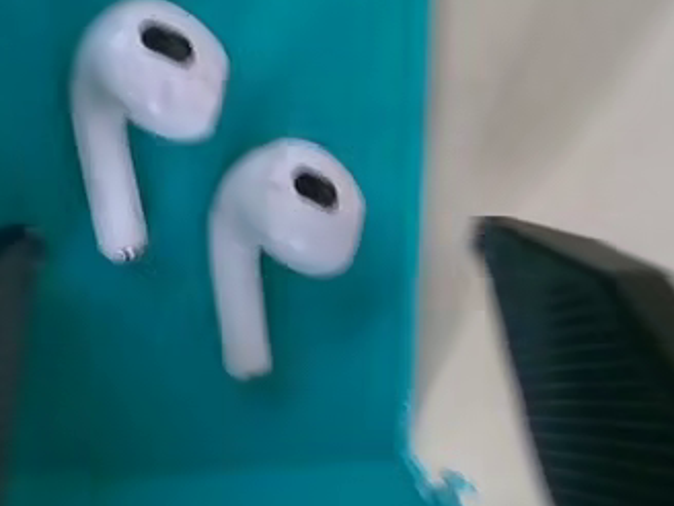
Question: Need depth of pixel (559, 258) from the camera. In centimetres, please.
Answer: Roughly 8.9 cm

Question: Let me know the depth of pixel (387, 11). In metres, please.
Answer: Roughly 0.112 m

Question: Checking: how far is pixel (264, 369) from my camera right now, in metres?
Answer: Roughly 0.118 m

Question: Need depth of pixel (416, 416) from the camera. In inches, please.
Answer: Roughly 5.3 in

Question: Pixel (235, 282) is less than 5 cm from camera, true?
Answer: No

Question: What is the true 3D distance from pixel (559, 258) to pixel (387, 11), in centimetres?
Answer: Roughly 4.4 cm

